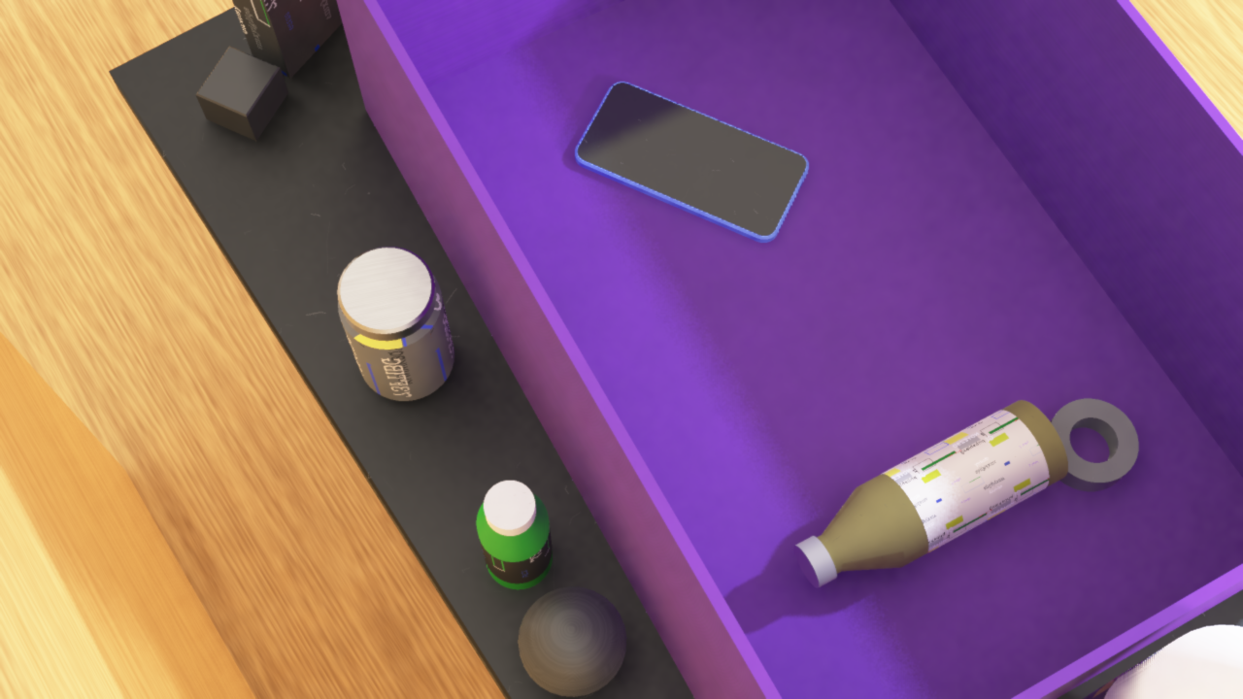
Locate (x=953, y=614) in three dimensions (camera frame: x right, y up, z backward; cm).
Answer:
(21.3, -17.0, -97.3)

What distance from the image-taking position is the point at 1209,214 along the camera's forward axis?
0.91m

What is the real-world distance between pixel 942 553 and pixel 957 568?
0.01m

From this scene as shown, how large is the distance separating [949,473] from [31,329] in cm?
119.9

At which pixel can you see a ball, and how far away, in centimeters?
(572,641), 90.0 centimeters

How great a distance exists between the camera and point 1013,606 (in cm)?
97.5

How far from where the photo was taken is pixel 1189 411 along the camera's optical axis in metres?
1.03

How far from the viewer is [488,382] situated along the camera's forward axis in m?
1.04

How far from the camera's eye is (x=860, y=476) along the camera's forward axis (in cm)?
100.9

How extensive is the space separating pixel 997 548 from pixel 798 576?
0.435 ft

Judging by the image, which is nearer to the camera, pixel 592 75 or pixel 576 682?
pixel 576 682

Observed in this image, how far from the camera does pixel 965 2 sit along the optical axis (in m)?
1.06

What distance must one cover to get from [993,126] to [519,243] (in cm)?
35.5

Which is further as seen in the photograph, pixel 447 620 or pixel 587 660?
pixel 447 620

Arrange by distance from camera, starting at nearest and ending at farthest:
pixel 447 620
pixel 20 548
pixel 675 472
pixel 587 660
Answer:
pixel 20 548, pixel 587 660, pixel 675 472, pixel 447 620

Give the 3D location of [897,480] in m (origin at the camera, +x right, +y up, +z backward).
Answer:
(0.174, -0.082, -0.952)

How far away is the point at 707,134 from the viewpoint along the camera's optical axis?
1102 mm

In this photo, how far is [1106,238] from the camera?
103.1cm
